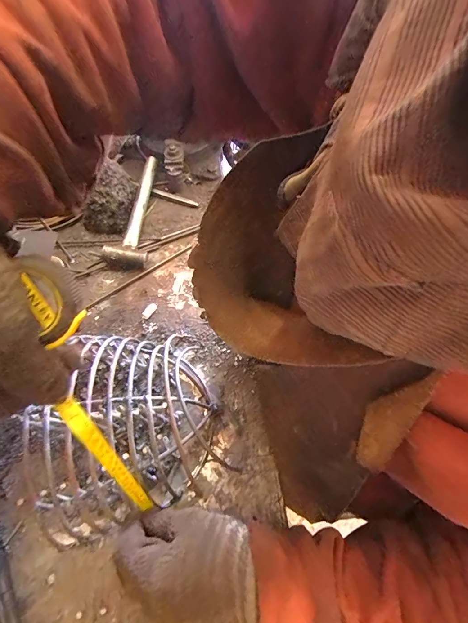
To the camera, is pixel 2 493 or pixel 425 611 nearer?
pixel 425 611

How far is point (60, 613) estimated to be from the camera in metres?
0.307

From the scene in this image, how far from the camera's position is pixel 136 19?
19.2 cm

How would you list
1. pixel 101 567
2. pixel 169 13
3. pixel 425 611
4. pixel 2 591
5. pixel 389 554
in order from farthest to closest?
pixel 101 567
pixel 2 591
pixel 389 554
pixel 425 611
pixel 169 13

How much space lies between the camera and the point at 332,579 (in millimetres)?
244

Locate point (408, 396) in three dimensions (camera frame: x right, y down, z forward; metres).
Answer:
(0.092, 0.045, 0.172)

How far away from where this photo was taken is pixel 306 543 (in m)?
0.264

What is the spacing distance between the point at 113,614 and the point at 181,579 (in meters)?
0.137

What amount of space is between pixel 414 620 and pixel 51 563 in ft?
1.114

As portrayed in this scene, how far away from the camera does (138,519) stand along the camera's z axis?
0.307 meters

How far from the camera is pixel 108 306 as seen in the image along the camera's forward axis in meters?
0.507

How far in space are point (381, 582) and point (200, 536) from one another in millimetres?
143

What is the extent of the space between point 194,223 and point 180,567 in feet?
1.689

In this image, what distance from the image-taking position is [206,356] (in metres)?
0.465

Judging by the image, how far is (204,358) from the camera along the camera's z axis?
463mm

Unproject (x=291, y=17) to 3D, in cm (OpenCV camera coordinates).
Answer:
(3.8, -19.7, 21.4)

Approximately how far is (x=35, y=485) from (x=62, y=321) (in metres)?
0.300

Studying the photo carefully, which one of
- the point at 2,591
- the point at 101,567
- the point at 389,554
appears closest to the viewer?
the point at 389,554

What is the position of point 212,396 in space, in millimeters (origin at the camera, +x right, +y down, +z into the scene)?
(-31, 118, 436)

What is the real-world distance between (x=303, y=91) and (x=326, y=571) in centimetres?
37.8

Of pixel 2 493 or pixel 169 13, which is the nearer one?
pixel 169 13

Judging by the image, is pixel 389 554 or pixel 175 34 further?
pixel 389 554

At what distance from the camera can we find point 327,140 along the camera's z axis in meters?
0.193
